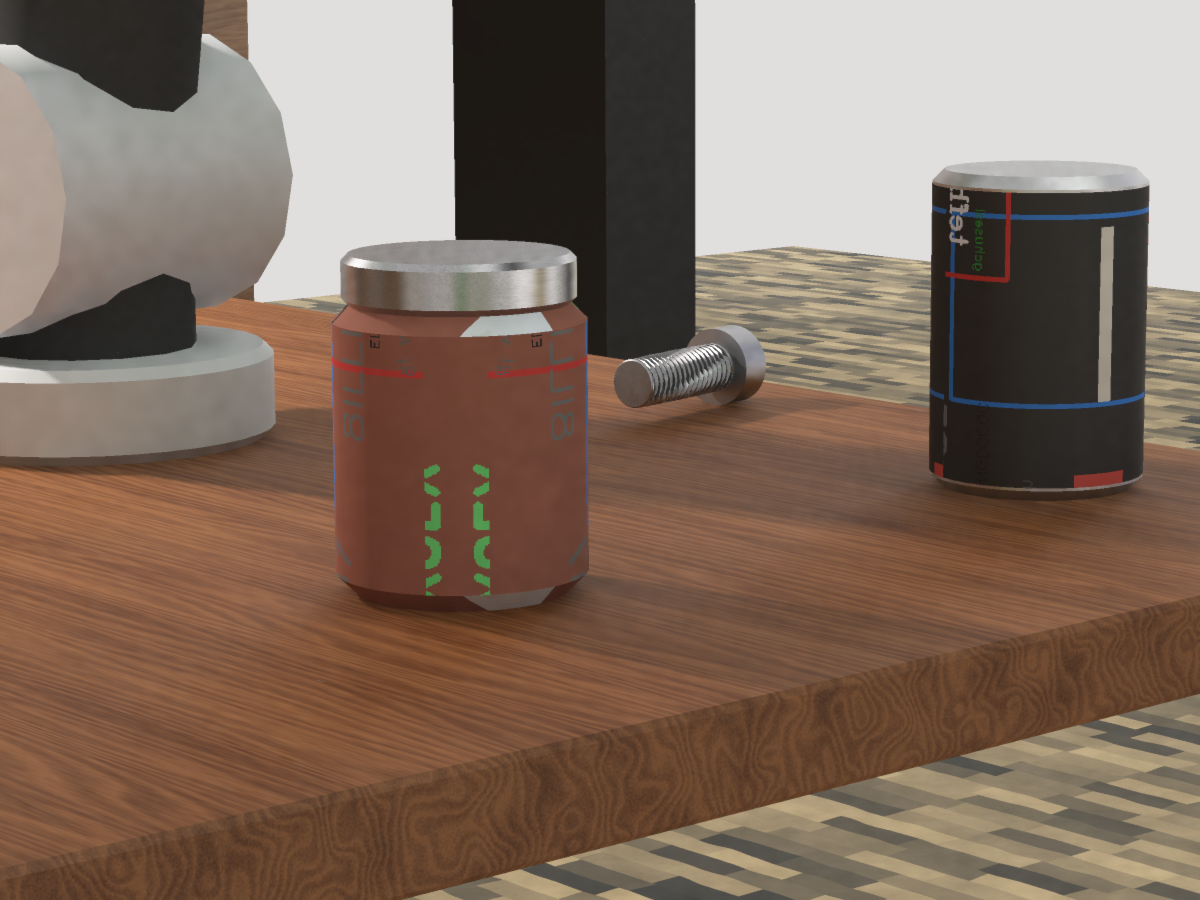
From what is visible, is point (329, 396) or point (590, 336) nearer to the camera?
point (329, 396)

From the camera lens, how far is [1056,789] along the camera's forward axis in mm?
3059

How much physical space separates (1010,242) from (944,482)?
0.090 meters

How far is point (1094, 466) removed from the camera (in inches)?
43.86

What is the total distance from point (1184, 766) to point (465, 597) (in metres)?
2.284

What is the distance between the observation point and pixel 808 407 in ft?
4.322

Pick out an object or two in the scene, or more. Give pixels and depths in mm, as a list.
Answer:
- jar (460, 425): 937 mm
- bolt (696, 370): 1296 mm

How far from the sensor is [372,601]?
96.5cm

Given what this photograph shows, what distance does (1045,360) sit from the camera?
110.5cm

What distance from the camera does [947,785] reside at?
3075mm

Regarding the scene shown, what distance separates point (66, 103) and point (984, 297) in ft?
1.102

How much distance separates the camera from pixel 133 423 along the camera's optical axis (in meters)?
1.192

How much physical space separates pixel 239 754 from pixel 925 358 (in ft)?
16.591

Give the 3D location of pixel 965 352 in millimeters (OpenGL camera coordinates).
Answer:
(124, 33, -1117)

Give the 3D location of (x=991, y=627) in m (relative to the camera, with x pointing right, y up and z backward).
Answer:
(0.111, -0.050, -0.929)

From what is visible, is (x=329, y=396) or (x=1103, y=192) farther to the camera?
(x=329, y=396)

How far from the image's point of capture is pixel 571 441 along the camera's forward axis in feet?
3.142

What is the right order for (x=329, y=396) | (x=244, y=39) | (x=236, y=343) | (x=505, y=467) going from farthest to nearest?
(x=244, y=39), (x=329, y=396), (x=236, y=343), (x=505, y=467)
